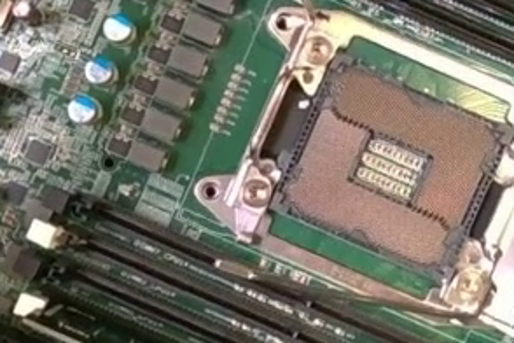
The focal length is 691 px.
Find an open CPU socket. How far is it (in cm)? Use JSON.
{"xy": [390, 170], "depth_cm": 21.0}
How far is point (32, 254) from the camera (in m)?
0.20
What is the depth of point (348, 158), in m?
0.21
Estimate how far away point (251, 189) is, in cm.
20.6
